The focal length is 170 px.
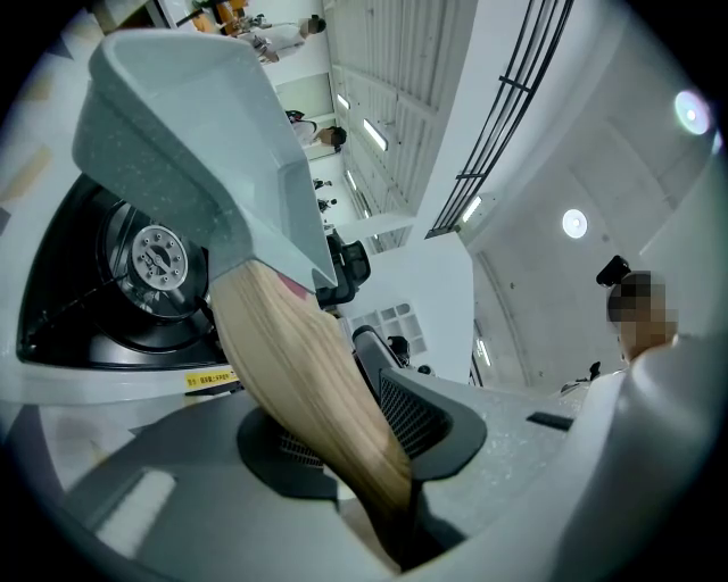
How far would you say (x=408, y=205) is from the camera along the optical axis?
9.310 feet

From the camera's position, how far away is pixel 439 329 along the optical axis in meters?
3.054

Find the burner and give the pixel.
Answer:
(159, 256)

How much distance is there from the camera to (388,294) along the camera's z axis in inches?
126.71

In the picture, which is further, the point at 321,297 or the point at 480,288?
the point at 480,288

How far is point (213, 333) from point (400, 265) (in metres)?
3.451

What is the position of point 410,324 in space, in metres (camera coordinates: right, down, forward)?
(0.836, 0.645, 2.979)

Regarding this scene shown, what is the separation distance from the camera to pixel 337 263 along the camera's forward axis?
43.89 inches

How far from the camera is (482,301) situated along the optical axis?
15.760 feet

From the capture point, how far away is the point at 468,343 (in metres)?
3.033

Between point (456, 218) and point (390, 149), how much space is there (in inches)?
82.06

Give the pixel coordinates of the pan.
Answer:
(193, 125)

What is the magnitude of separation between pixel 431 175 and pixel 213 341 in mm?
2544

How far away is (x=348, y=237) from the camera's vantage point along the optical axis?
2.742 meters

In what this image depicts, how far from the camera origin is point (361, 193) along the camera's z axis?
14.933 ft

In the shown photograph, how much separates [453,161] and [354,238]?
5.920 ft

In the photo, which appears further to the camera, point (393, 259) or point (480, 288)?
point (480, 288)

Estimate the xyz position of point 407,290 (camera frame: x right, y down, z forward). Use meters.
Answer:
(0.859, 0.036, 3.255)

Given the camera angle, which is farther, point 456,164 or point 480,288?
point 480,288

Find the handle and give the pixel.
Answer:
[307, 375]
